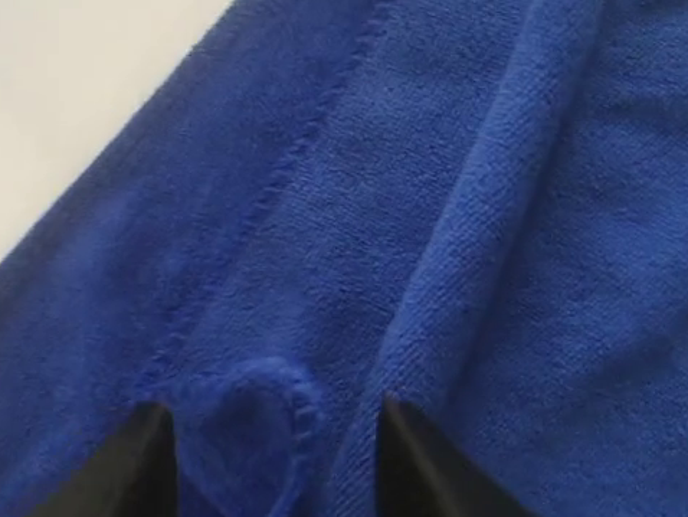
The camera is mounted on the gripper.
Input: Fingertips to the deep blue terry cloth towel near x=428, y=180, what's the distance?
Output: 0.087 meters.
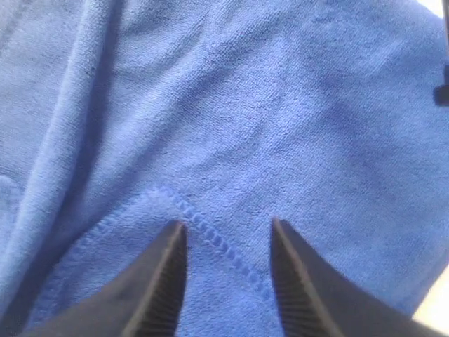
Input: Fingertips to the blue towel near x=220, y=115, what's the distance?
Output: 0.081 meters.
